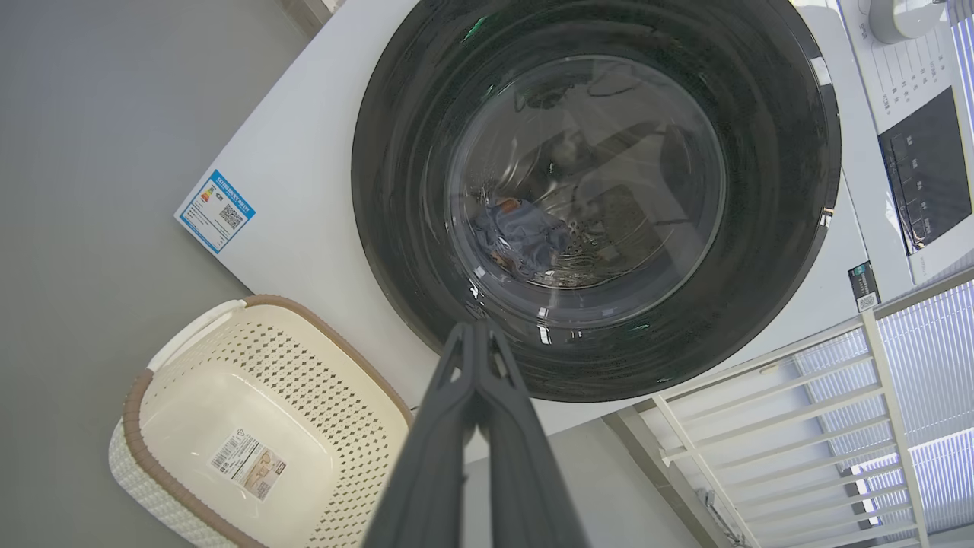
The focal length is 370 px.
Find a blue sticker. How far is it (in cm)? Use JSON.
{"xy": [218, 211], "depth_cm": 45.8}
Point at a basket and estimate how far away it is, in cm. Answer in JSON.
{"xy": [259, 438], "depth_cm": 44.3}
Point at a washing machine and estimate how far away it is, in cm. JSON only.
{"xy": [576, 170], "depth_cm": 39.7}
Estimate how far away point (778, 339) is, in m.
0.419
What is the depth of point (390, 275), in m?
0.416
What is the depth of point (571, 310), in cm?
45.4
